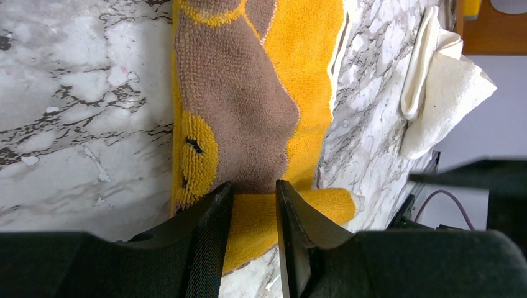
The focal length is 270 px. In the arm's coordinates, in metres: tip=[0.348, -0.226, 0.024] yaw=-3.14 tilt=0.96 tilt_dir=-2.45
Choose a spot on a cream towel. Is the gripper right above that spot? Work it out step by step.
Cream towel: pixel (444, 81)
Going straight down, the gripper lands at: (250, 184)
Gap right in the image ~ 0.358 m
Gap up in the image ~ 0.040 m
Image right, in the arm's axes = (cos(yaw), sin(yaw)) = (cos(-3.14), sin(-3.14)) = (-1.000, -0.002)
Image up, in the arm's axes = (-sin(yaw), cos(yaw)) = (0.002, -1.000)
Move = gap right * image right + gap up * image up = 0.358 * (-1.000, -0.002) + 0.040 * (0.002, -1.000) = (-0.358, -0.041) m
New position = tip + move = (0.348, -0.226) + (-0.358, -0.041) = (-0.010, -0.267) m
Length of the move = sqrt((-0.358)**2 + (-0.041)**2) = 0.360 m
Lined up (within 0.02 m)? 0.360 >= 0.02, so no
